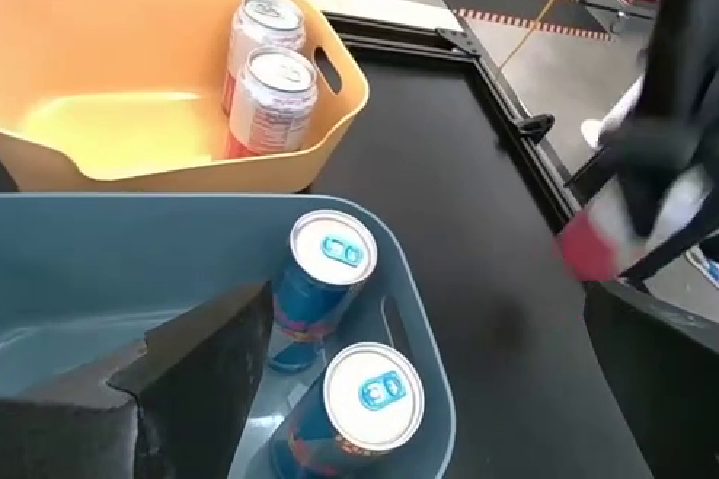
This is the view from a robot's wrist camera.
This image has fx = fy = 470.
To reach the blue can at pixel (326,272), the blue bin at pixel (54,274) would have to move horizontally in the image, toward the right.
Looking at the image, the blue bin at pixel (54,274) is positioned relative to the silver can at pixel (275,88) in this vertical direction: down.
With respect to the blue bin at pixel (54,274), the silver can at pixel (275,88) is positioned to the right in the frame.
For the blue can at pixel (326,272) versus the silver can at pixel (275,88) in the camera frame, the vertical direction is down.
